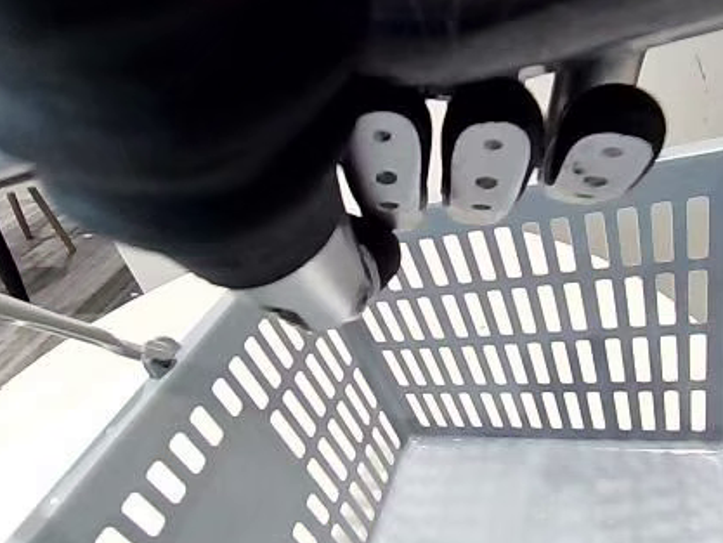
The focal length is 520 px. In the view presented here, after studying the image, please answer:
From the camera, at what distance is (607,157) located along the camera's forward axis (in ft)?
0.281

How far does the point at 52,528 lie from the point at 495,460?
0.779 feet

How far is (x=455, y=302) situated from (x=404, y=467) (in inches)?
4.55

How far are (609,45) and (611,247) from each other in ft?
0.718

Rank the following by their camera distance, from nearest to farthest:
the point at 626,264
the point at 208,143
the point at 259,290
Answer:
the point at 208,143, the point at 259,290, the point at 626,264

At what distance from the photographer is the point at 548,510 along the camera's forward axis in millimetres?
303

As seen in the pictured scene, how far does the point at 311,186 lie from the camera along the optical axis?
74 millimetres

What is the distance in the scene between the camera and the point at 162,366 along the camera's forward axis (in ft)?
0.738

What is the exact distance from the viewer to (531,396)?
0.319 metres

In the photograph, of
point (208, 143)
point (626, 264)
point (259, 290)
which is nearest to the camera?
point (208, 143)

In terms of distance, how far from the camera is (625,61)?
0.264 ft

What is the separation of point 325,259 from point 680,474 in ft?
0.998

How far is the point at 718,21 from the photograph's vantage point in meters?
0.065

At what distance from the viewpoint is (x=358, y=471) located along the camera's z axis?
0.317 m

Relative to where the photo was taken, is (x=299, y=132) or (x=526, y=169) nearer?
(x=299, y=132)

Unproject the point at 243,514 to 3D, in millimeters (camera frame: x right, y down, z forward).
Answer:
(-52, 108, 245)

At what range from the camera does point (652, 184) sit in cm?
23.9

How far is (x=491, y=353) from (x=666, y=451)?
112mm

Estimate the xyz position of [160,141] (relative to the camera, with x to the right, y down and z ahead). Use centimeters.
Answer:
(-2.3, -1.5, 6.0)

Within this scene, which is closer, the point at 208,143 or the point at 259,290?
the point at 208,143

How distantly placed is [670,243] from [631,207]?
27 millimetres

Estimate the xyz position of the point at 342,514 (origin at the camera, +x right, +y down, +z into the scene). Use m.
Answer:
(-0.010, 0.135, 0.303)

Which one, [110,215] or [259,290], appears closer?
[110,215]
